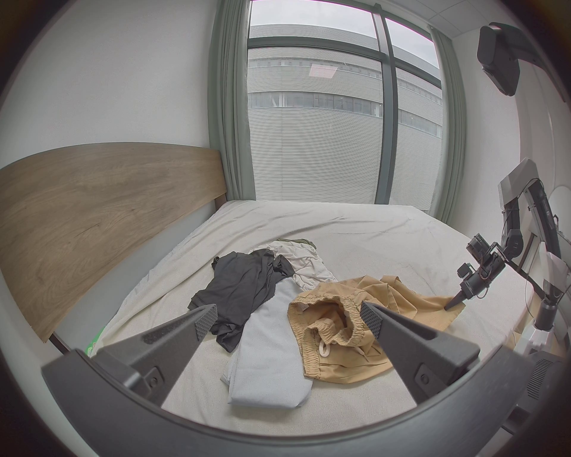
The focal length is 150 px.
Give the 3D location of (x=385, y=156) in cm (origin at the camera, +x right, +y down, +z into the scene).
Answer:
(102.3, -73.6, 131.8)

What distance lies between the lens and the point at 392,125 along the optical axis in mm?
1129

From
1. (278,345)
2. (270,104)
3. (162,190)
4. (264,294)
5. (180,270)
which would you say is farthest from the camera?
(270,104)

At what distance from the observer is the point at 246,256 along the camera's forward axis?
53.6cm

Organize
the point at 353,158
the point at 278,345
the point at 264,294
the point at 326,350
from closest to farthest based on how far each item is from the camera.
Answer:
1. the point at 326,350
2. the point at 278,345
3. the point at 264,294
4. the point at 353,158

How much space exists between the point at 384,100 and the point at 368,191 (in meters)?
1.004

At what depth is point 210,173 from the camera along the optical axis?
1.055 meters

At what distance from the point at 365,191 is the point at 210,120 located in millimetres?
1661

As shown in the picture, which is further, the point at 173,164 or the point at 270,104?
the point at 270,104

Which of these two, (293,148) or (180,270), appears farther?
(293,148)

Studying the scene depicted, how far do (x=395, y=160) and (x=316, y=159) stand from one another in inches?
32.87

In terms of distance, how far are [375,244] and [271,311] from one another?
0.591m

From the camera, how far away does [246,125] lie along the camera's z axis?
3.682 ft

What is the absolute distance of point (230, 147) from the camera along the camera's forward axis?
3.846ft

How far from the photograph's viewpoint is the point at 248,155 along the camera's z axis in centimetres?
124.6

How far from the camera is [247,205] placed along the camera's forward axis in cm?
122.7

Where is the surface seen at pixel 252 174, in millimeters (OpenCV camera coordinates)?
(-292, -492, 1333)

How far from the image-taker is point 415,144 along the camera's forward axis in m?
1.196

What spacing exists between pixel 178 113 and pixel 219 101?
0.510 metres

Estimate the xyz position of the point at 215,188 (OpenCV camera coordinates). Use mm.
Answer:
(-552, -315, 1135)

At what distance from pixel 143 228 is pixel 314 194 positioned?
1395 mm

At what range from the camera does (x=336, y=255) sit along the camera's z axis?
61.2cm

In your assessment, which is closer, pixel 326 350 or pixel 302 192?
pixel 326 350
